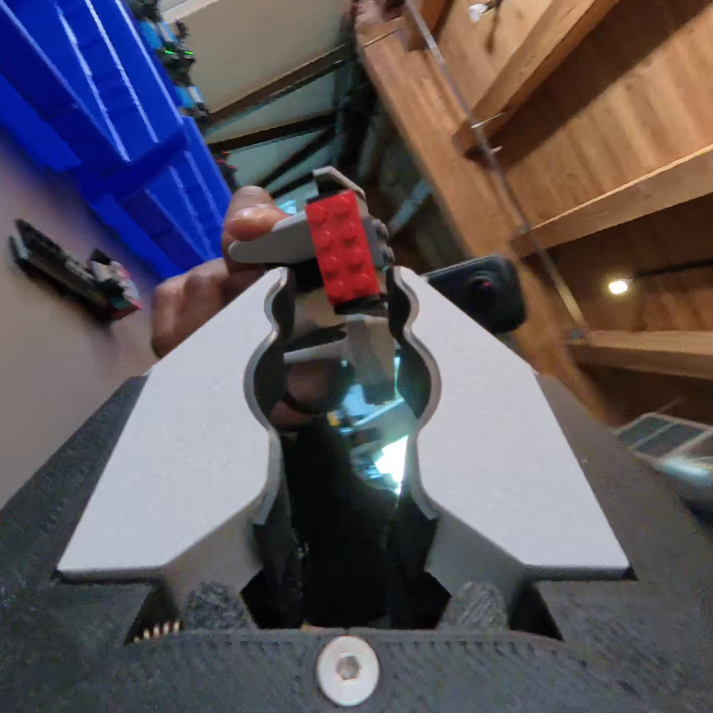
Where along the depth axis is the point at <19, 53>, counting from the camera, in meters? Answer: Roughly 0.282 m from the viewpoint.
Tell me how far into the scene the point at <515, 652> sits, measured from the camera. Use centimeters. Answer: Its depth is about 5.4 cm.
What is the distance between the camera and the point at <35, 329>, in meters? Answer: 0.242 m.
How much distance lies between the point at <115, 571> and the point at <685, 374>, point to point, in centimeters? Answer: Looks like 441.3 cm.
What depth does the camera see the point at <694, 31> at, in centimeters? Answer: Roughly 266.1 cm from the viewpoint.
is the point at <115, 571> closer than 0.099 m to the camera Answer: yes
